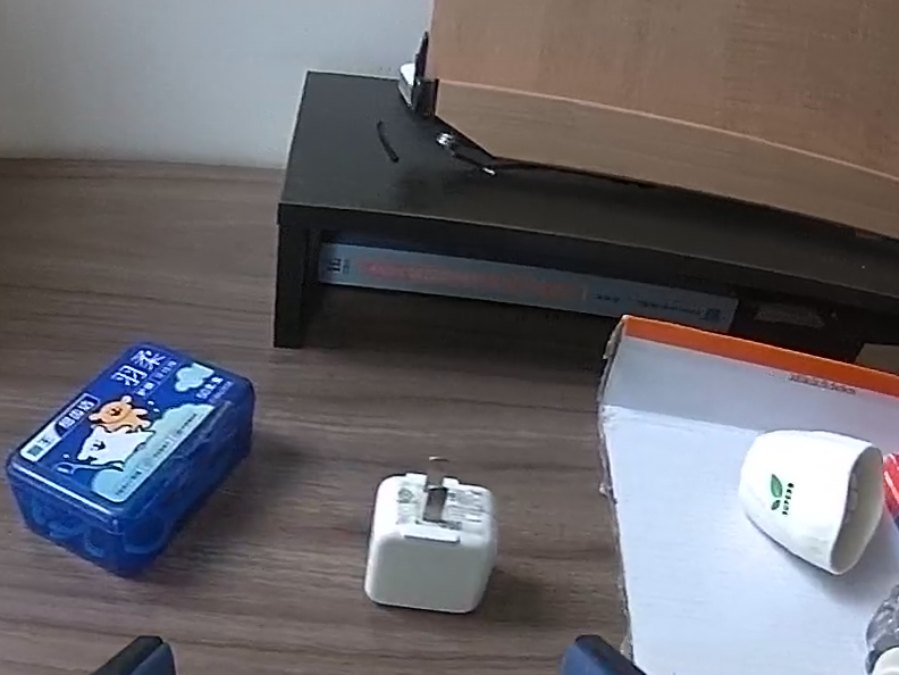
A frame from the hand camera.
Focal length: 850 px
- point-to-point distance the blue plastic case located at x=131, y=466–the white plug charger located at x=433, y=541 (mm): 107
- the white plug charger camera depth (mm): 268
- object width the white plug charger (mm): 42
- the blue plastic case observed depth (mm): 285
